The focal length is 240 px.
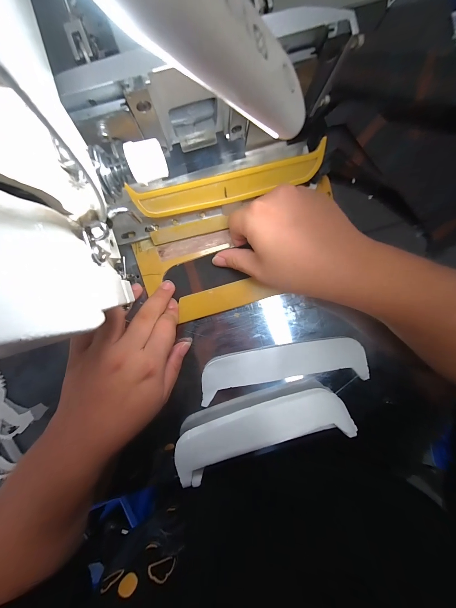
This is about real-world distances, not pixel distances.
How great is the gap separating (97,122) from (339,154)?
0.721 feet

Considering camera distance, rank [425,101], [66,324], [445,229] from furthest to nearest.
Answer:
[445,229]
[425,101]
[66,324]

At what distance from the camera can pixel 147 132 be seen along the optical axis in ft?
0.638

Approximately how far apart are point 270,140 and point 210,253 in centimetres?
12.6

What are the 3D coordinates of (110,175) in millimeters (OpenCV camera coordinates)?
(-57, -62, 115)

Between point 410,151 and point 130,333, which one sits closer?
point 130,333

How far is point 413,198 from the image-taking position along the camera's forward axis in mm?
259

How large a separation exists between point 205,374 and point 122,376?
0.098 metres

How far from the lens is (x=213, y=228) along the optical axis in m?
0.255

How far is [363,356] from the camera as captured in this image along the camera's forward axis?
11.10 inches

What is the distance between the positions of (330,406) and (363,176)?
258mm

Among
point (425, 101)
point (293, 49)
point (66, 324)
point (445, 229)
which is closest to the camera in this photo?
point (66, 324)

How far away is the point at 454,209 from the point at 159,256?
32.4cm

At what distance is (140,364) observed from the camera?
210 millimetres

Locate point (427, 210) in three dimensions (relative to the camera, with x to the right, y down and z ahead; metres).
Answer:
(0.218, -0.102, 0.260)

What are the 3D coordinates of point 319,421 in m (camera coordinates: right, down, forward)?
(0.101, 0.130, 0.263)

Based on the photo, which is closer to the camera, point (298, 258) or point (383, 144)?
point (298, 258)

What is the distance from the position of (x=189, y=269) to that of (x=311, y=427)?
0.221 m

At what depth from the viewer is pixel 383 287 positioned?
0.226 m

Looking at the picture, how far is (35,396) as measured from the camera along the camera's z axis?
0.920ft

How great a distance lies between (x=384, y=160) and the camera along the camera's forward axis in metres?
0.252

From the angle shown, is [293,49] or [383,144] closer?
[293,49]

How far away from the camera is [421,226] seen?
0.272 metres
